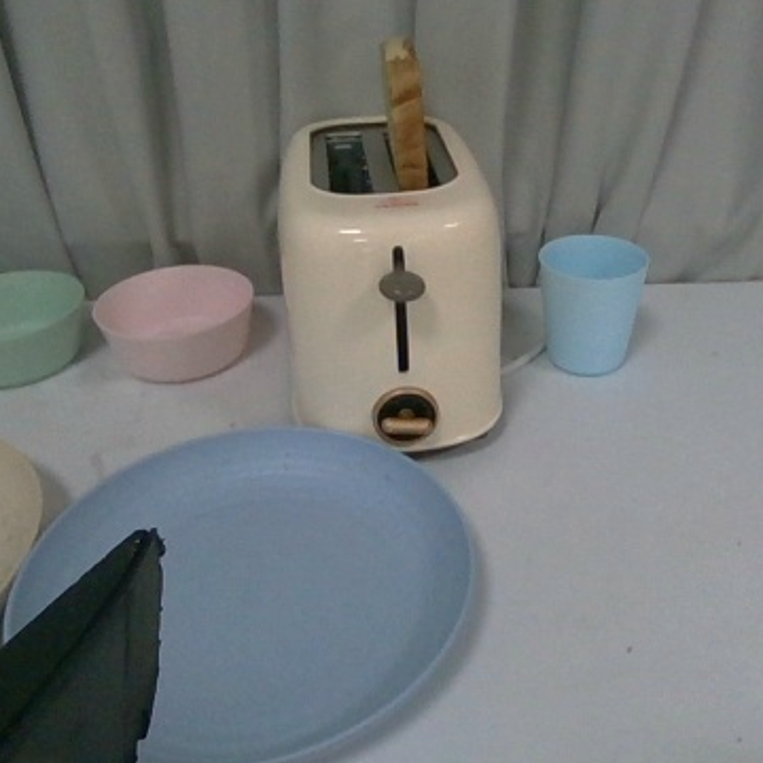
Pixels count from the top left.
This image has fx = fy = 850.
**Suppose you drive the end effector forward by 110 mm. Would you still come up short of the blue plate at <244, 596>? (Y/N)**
Y

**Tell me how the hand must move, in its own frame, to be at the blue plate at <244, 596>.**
Left: 9.1 cm, down: 26.1 cm and forward: 23.6 cm

